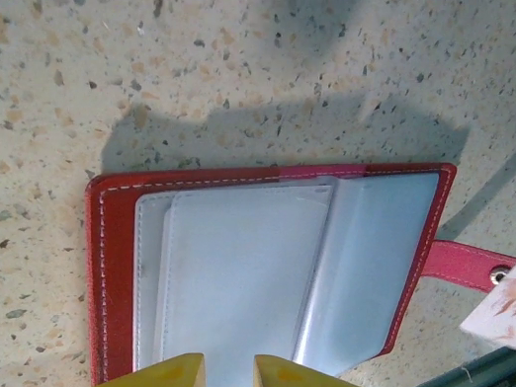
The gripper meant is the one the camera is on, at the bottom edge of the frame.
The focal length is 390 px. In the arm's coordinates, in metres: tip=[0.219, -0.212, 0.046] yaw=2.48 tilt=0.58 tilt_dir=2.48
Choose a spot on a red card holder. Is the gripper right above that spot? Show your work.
Red card holder: pixel (466, 266)
Spot straight below the gripper: (176, 311)
Offset right in the image ≈ 0.153 m
Offset up in the image ≈ -0.030 m (as if seen from straight overhead; perspective puts the point's pixel above the landing spot)
Image right, in the arm's axes = (cos(yaw), sin(yaw)) = (cos(2.48), sin(2.48)) = (-0.789, 0.614)
Image up, in the arm's axes = (-sin(yaw), cos(yaw)) = (-0.614, -0.789)
Move = offset right * image right + offset up * image up = 0.153 * (-0.789, 0.614) + (-0.030) * (-0.614, -0.789) = (-0.102, 0.118) m
Target = tip + move = (0.219, -0.212) + (-0.102, 0.118) = (0.117, -0.094) m
Length of the move = sqrt((-0.102)^2 + 0.118^2) = 0.156 m
Lined up (within 0.02 m)? 0.156 >= 0.02, so no
